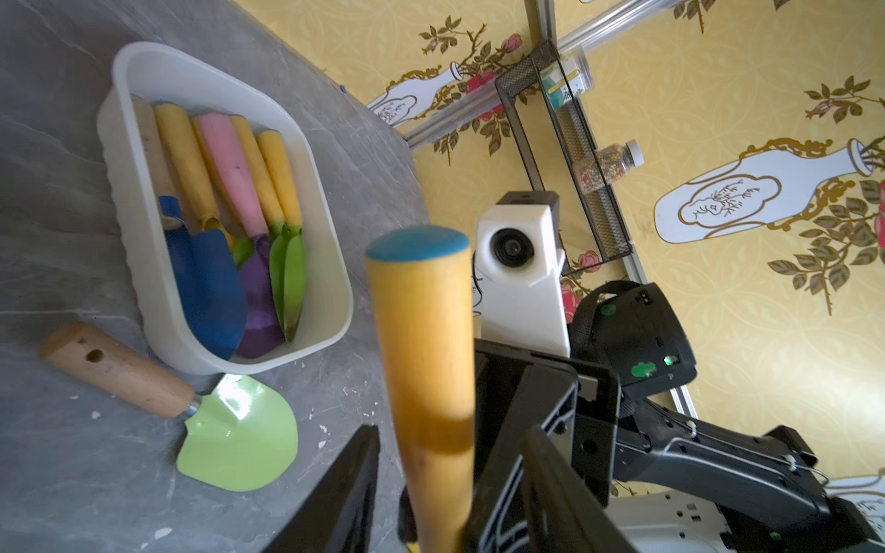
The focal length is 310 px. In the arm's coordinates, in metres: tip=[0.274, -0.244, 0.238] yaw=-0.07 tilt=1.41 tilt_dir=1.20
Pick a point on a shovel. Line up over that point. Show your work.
Shovel: pixel (238, 452)
Spot straight below the gripper: (90, 508)
Gap right in the image ≈ 0.069 m
Gap up in the image ≈ 0.042 m
Image right, in the arm's axes = (cos(yaw), sin(yaw)) = (cos(-0.07), sin(-0.07)) = (0.998, -0.070)
Image up, in the arm's axes = (-sin(yaw), cos(yaw)) = (0.070, 0.998)
Move = gap right × image right + gap up × image up = 0.069 × (0.998, -0.070) + 0.042 × (0.070, 0.998) = (0.072, 0.037) m
New position = tip + move = (0.274, -0.244) + (0.072, 0.037) = (0.346, -0.207) m
Length of the move = √(0.072² + 0.037²) = 0.081 m
Lined up before the move (within 0.02 m)? 0.081 ≥ 0.02, so no
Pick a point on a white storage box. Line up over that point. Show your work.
White storage box: pixel (158, 73)
Spot straight below the gripper: (90, 508)
Gap right in the image ≈ -0.134 m, ignoring height (the point only appears right of the landing spot because of the viewpoint)
Gap up in the image ≈ 0.243 m
Image right, in the arm's axes = (cos(yaw), sin(yaw)) = (cos(-0.07), sin(-0.07)) = (0.998, -0.070)
Image up, in the arm's axes = (-sin(yaw), cos(yaw)) = (0.070, 0.998)
Move = gap right × image right + gap up × image up = -0.134 × (0.998, -0.070) + 0.243 × (0.070, 0.998) = (-0.117, 0.252) m
New position = tip + move = (0.274, -0.244) + (-0.117, 0.252) = (0.157, 0.008) m
Length of the move = √((-0.117)² + 0.252²) = 0.278 m
Lined up before the move (within 0.02 m)? 0.278 ≥ 0.02, so no
